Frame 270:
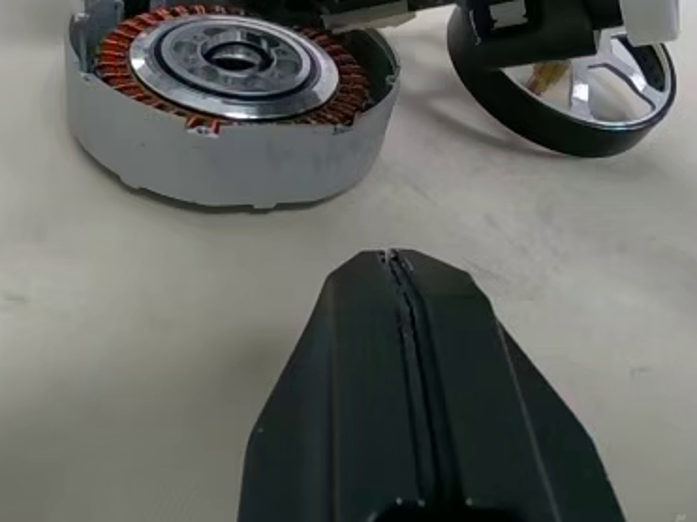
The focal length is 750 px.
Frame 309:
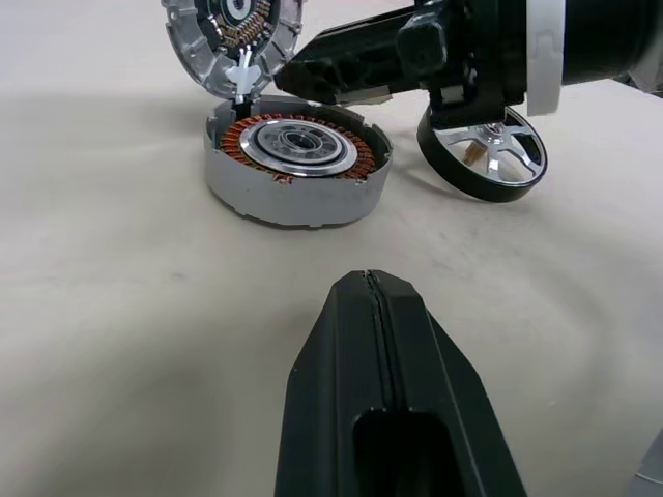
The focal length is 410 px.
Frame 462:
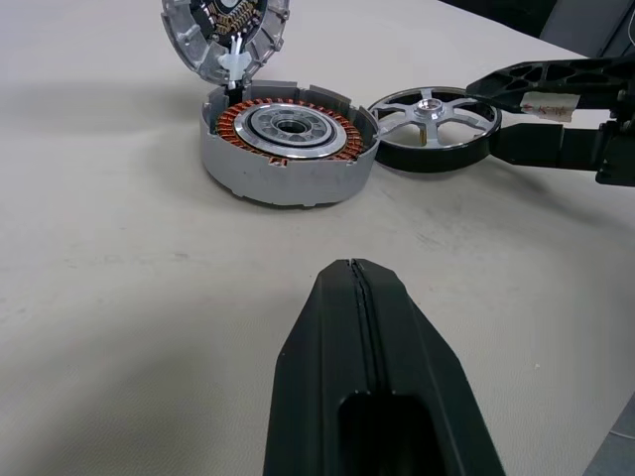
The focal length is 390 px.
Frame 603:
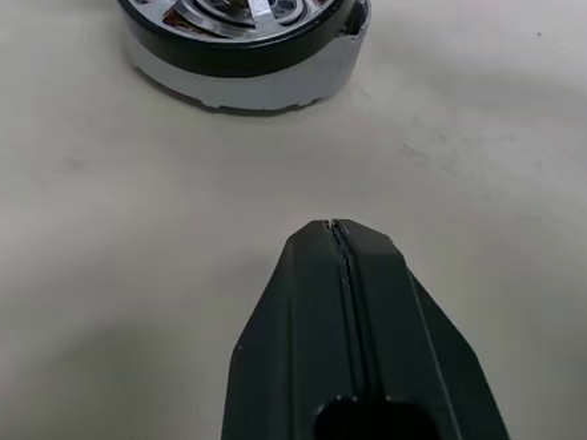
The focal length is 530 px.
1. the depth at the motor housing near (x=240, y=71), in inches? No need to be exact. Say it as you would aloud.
Seven inches
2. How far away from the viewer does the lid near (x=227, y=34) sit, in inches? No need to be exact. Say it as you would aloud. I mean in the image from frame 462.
Eight inches
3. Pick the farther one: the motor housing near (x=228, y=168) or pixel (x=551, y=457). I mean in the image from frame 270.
The motor housing near (x=228, y=168)
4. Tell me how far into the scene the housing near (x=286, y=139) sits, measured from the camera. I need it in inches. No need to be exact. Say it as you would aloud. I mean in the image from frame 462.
Eight inches
